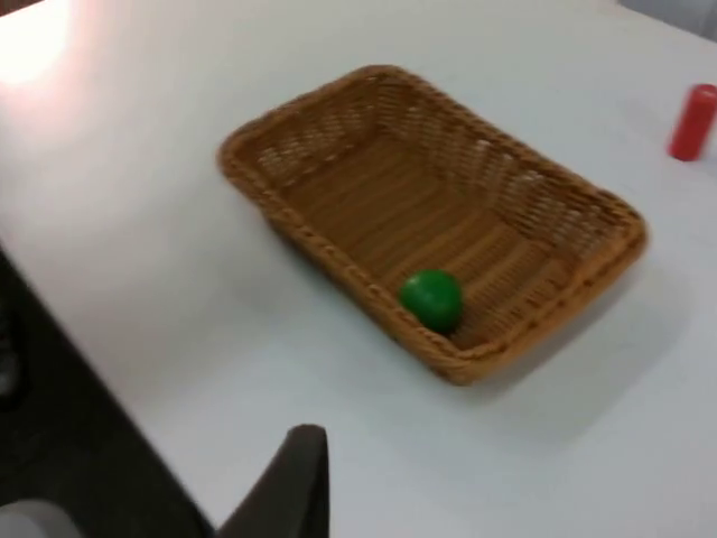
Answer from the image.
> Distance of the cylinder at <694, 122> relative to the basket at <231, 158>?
~37.4 cm
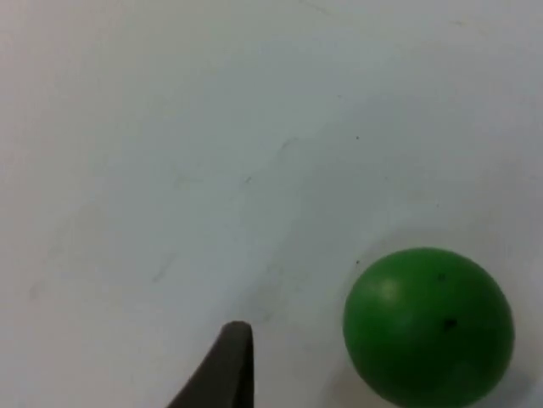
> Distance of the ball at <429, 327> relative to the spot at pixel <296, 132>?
~8.8 cm
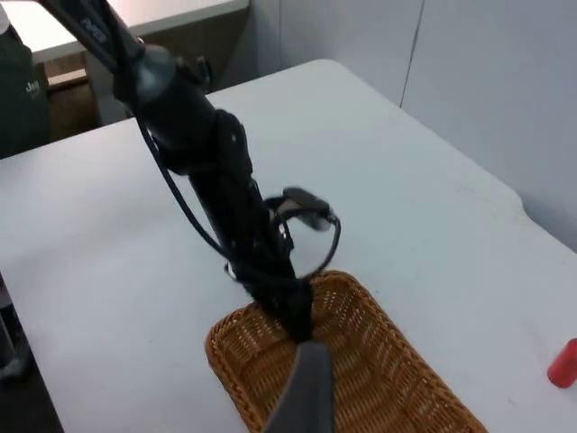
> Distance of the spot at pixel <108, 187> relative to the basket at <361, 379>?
~45.5 cm
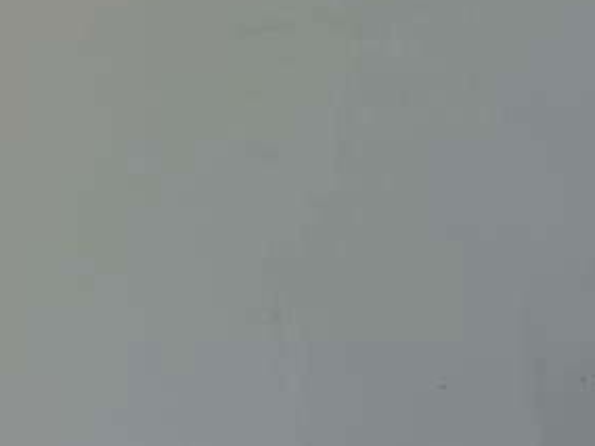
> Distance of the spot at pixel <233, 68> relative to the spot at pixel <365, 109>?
~7.2 cm
